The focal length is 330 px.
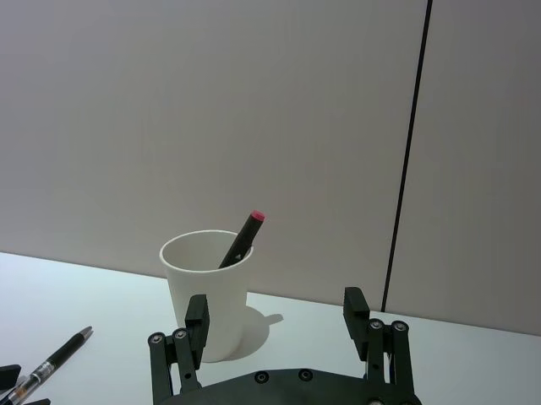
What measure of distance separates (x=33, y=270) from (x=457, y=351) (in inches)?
22.10

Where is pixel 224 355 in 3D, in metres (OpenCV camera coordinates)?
(-0.046, 0.156, 0.337)

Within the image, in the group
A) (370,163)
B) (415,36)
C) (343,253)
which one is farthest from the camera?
(343,253)

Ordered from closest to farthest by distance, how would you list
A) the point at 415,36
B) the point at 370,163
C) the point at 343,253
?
the point at 415,36
the point at 370,163
the point at 343,253

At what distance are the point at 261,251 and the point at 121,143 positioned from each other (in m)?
0.23

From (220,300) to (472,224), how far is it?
272 mm

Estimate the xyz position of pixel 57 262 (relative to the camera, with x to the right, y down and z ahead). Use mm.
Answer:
(-321, 91, 499)

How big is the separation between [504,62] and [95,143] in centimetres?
46.0

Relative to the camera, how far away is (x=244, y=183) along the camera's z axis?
1.307ft

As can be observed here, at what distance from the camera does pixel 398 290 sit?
39.5cm

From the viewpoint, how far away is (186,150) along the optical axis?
40.2 centimetres

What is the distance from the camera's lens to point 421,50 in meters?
0.31

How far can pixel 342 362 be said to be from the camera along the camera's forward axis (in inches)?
13.34

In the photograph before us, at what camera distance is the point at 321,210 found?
15.20 inches

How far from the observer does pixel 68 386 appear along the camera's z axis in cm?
31.9

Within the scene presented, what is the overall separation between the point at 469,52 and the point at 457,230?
17.8 cm

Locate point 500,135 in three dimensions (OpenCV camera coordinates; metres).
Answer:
(0.222, -0.065, 0.317)

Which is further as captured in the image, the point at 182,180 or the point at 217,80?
the point at 182,180

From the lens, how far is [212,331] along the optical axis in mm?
311

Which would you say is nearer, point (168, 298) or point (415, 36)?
point (415, 36)

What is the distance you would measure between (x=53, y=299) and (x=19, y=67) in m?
0.30

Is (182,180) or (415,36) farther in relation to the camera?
(182,180)

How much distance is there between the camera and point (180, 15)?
0.35 meters
